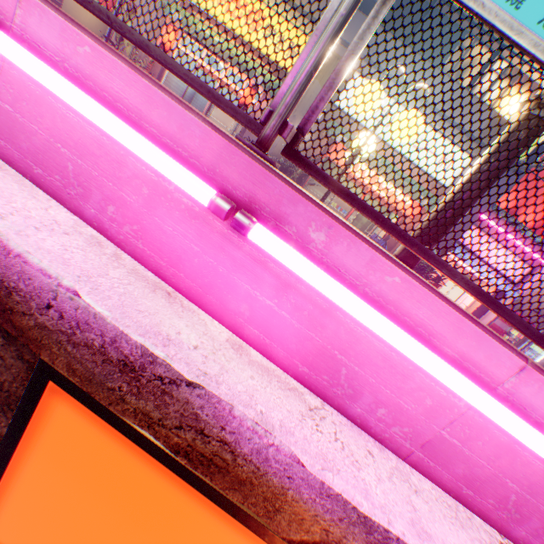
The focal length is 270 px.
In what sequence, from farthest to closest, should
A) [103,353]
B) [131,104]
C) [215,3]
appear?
[215,3] > [131,104] > [103,353]

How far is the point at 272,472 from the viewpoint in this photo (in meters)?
1.07

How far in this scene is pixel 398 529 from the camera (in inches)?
41.2

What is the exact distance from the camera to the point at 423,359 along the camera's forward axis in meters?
1.16

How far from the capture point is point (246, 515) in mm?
1237

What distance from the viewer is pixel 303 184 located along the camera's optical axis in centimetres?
1169

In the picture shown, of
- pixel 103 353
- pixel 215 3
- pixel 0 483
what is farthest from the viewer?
pixel 215 3

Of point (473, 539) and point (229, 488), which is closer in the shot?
point (229, 488)

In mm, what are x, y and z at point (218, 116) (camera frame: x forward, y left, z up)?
(14328, 2843, 8216)

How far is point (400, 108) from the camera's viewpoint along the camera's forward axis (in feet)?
33.2

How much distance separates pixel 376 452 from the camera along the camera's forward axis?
1.34 meters

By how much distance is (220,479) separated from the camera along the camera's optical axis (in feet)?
3.73

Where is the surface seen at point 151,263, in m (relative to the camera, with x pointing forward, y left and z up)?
(1.54, 0.68, 0.05)

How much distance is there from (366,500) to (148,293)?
49.2 inches

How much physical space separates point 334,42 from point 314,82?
11182 mm

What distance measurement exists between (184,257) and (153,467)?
102 centimetres

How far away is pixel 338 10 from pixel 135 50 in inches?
514

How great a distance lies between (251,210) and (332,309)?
0.66m

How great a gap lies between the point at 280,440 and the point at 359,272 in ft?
2.67

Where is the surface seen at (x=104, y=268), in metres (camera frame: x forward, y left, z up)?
(1.23, 0.76, 0.02)

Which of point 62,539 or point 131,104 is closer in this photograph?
point 131,104

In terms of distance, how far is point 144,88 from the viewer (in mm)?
1312

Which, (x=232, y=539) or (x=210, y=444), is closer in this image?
(x=210, y=444)
